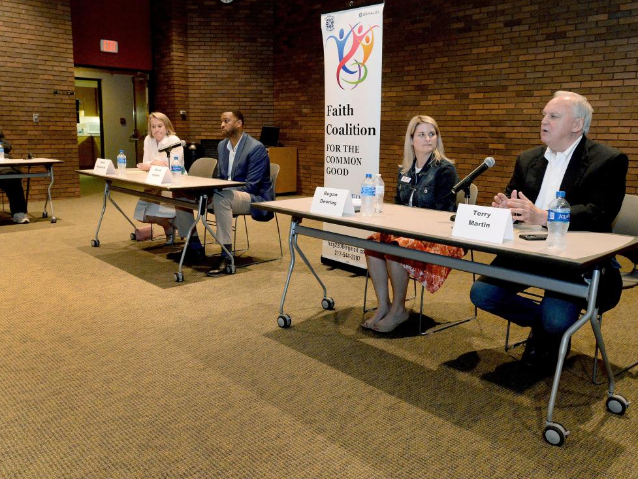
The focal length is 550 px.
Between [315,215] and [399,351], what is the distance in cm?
85

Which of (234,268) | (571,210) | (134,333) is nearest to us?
(571,210)

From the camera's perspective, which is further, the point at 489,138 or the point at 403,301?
the point at 489,138

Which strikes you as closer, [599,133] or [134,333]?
[134,333]

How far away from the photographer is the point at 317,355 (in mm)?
2825

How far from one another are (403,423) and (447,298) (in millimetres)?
1771

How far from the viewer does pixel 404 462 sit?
190 cm

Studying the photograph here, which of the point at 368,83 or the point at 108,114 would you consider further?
the point at 108,114

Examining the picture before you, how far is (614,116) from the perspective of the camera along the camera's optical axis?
5566 millimetres

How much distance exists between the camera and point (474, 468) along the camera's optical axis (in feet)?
6.12

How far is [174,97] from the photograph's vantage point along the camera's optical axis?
9346 millimetres

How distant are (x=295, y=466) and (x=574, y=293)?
1152 mm

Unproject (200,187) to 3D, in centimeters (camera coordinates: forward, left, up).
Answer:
(389, 83, 37)

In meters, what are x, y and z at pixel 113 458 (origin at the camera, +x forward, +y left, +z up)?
(1.94, 0.72, -0.77)

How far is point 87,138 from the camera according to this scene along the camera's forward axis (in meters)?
11.8

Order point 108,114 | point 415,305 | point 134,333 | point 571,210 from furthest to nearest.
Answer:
point 108,114 → point 415,305 → point 134,333 → point 571,210

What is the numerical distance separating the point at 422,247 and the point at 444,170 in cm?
49

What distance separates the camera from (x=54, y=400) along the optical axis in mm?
2352

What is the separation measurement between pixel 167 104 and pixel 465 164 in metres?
5.38

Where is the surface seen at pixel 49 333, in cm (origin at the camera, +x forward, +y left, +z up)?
(310, 151, -53)

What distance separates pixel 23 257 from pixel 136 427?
10.7ft

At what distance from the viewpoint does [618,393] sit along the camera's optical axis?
2.43 m

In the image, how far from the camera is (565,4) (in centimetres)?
582
